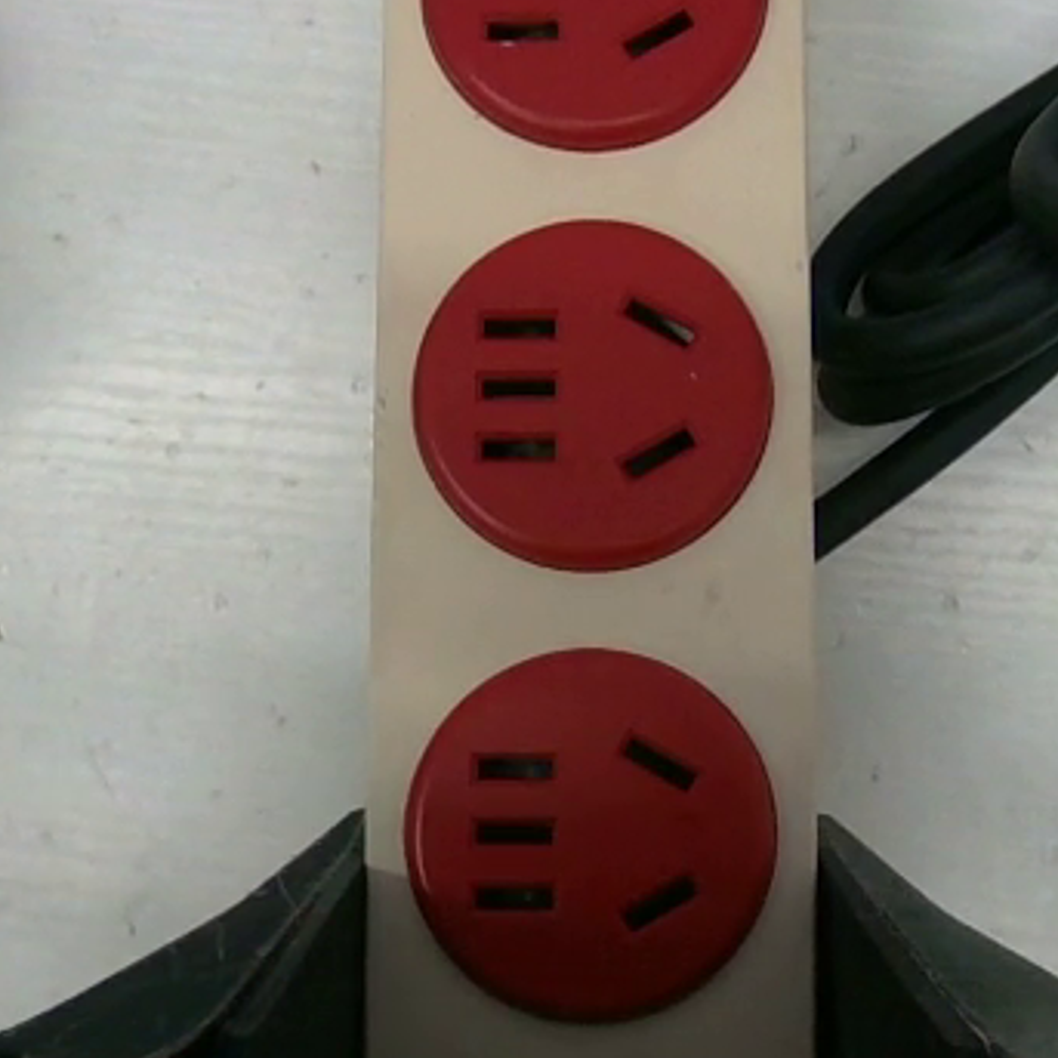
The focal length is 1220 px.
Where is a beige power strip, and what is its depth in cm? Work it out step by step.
Position in the image: (593, 572)
Opposite edges: (374, 678), (812, 678)
Size in pixels = 812 − 374 = 438 px
Real size ≈ 4.5 cm
Distance from the camera = focal length × real size / size in pixels = 1220 × 4.5 / 438 = 12.5 cm
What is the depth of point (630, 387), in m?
0.12
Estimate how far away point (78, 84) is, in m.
0.18
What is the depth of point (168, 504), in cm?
18.9
